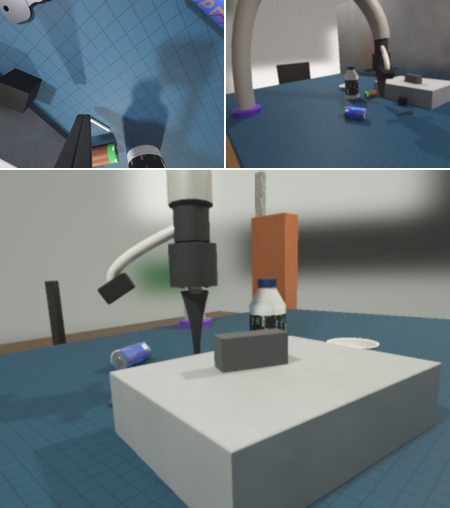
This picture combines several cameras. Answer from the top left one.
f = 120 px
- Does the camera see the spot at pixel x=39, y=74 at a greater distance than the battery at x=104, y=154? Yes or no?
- no
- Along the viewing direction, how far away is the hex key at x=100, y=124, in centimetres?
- 16.0 centimetres
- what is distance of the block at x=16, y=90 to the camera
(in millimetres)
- 100 millimetres
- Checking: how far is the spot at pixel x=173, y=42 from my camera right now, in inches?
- 4.6 inches
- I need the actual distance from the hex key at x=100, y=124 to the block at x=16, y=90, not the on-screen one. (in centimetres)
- 10.2 centimetres
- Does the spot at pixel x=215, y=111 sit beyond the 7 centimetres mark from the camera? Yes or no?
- yes
